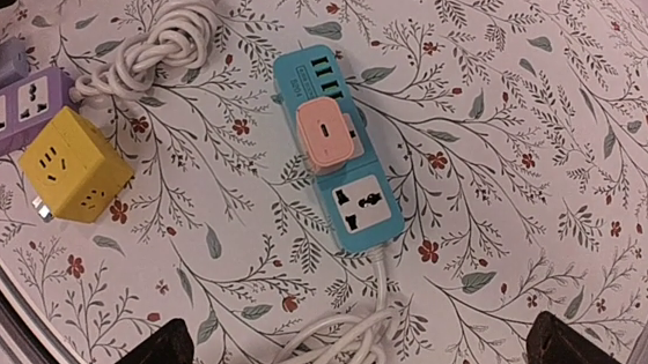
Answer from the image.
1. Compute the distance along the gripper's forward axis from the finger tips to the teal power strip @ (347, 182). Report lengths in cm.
17.9
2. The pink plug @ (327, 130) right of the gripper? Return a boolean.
False
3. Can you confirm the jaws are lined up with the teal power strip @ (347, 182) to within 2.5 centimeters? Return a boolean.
False
